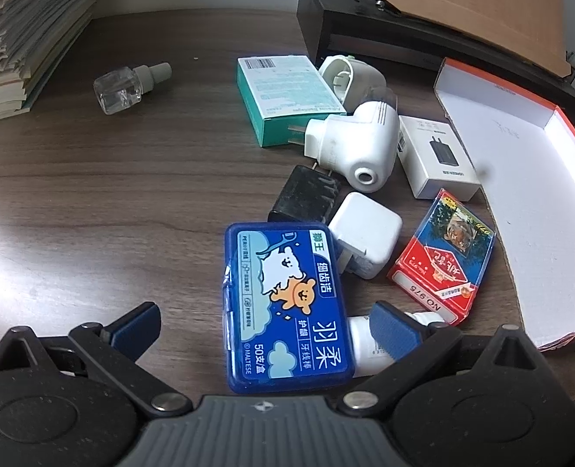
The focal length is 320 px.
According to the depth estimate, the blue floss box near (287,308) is 15 centimetres from the camera.
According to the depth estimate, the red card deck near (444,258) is 20 centimetres from the camera.
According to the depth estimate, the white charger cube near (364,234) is 19 centimetres from the camera.
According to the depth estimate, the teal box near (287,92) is 25 centimetres from the camera.
